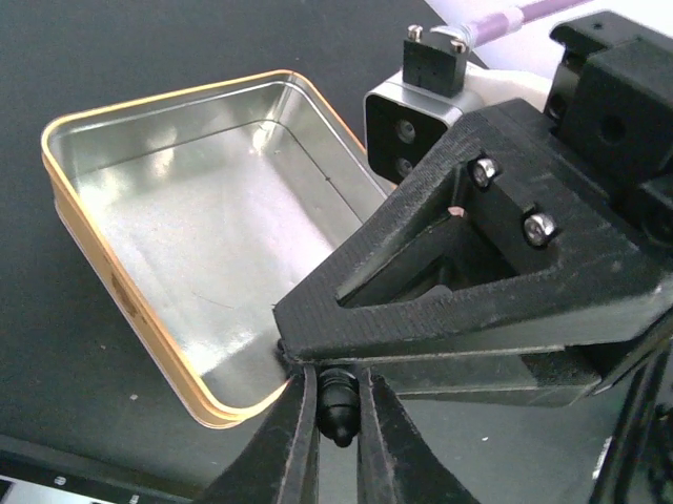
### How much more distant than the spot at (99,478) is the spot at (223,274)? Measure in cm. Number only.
8

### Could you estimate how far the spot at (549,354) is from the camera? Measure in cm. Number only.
11

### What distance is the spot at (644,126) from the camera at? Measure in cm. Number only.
8

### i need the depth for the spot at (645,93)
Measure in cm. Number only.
8

